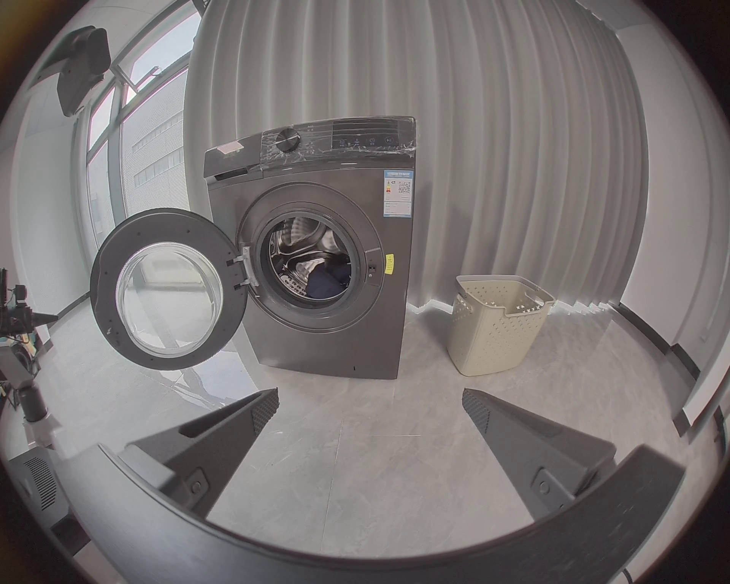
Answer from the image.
- What is the true 3D distance from the drum seen at (308, 262) to the spot at pixel (522, 159)?
- 47.1 inches.
- Could you estimate how far the drum seen at (308, 262) is from the camera?
- 32.1 inches.
- Is it the case that the spot at pixel (285, 324) is closer to the camera than the spot at pixel (384, 116)?
- Nope.
- What's the camera's distance to the spot at pixel (279, 219)?
- 18.8 inches.
